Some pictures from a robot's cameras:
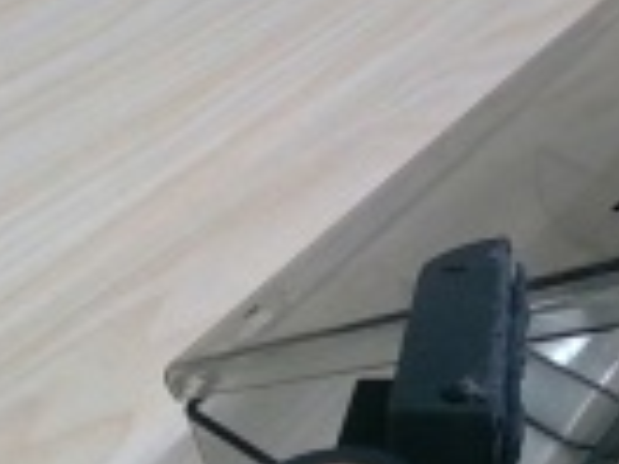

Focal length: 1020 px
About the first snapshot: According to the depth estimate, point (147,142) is 323 mm from the camera.
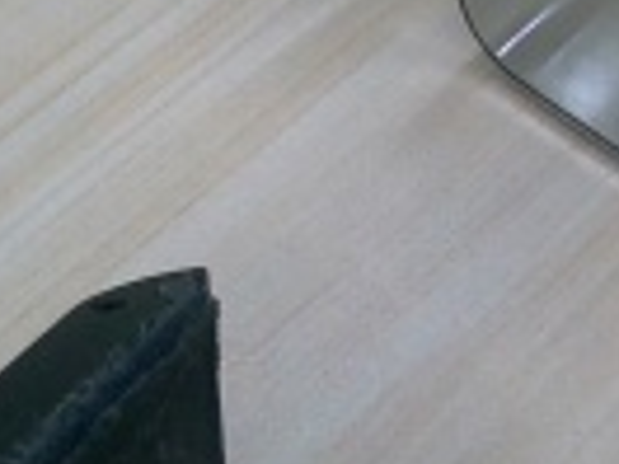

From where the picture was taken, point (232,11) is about 186 mm away.
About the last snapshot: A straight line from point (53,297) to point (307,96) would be 51 mm long.
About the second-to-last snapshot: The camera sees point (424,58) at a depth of 343 mm.
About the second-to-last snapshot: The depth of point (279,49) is 355 mm.
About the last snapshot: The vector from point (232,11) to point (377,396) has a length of 77 mm.
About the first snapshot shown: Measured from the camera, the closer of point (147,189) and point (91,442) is point (91,442).
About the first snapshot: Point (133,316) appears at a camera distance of 272 mm.
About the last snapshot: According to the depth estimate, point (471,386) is 145 mm from the camera.
